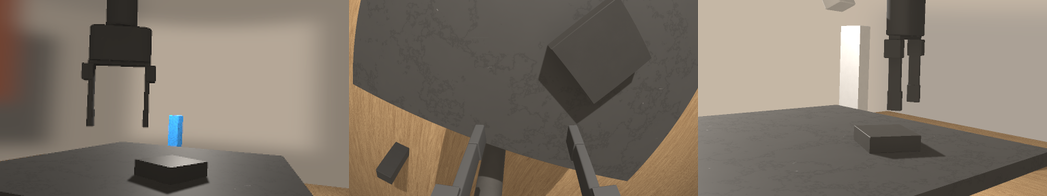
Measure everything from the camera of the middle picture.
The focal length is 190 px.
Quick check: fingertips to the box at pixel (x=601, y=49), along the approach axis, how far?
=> 3 inches
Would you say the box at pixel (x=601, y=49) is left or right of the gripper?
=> right
